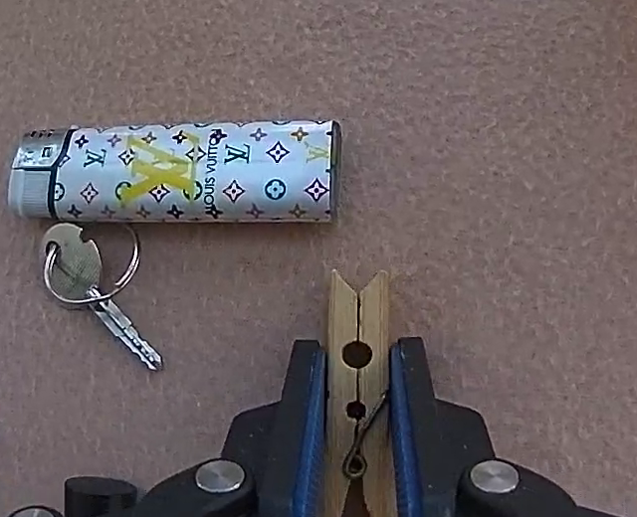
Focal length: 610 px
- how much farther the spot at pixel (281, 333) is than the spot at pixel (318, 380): 2.3 cm
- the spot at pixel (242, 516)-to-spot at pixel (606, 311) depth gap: 4.5 cm
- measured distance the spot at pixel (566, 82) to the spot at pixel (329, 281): 7.3 cm
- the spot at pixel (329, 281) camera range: 13.0 cm
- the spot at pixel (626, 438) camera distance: 11.8 cm
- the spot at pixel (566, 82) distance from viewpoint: 13.4 cm
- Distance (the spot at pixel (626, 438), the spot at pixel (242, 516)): 8.7 cm
